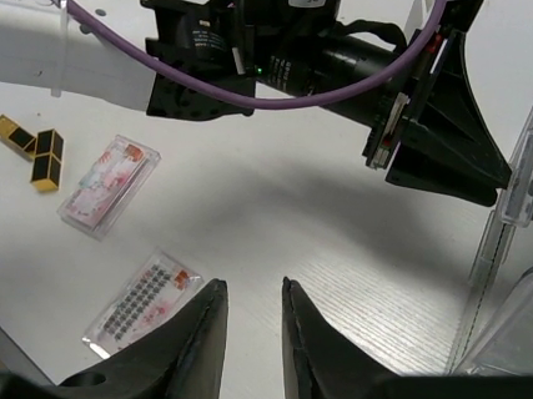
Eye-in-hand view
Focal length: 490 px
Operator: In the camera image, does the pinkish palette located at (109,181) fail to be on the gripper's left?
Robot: no
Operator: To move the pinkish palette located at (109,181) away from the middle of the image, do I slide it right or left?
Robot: left
